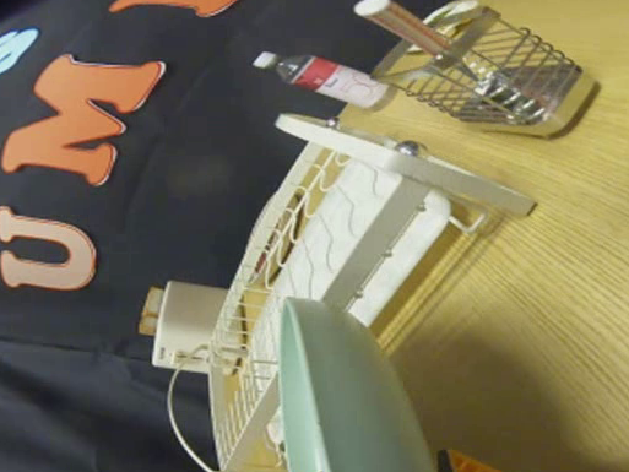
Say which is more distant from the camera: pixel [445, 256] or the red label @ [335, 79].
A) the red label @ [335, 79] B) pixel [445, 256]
A)
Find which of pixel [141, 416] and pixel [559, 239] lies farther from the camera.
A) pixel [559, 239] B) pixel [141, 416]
B)
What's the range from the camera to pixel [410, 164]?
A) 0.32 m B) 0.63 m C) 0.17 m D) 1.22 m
C)
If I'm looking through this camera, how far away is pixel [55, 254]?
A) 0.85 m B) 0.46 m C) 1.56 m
A)
